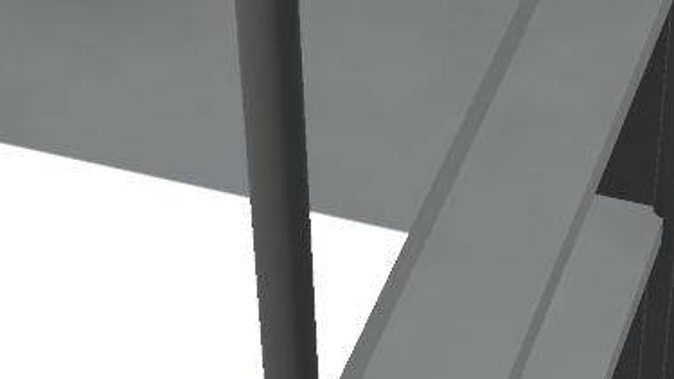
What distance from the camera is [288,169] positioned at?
452mm

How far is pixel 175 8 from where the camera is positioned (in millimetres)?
642

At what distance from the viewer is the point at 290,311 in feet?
1.57

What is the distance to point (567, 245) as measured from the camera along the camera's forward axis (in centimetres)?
79.4

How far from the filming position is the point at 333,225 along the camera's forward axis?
57.6 cm

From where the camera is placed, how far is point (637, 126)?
51.57 inches

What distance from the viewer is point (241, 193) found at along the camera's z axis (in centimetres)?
58.6
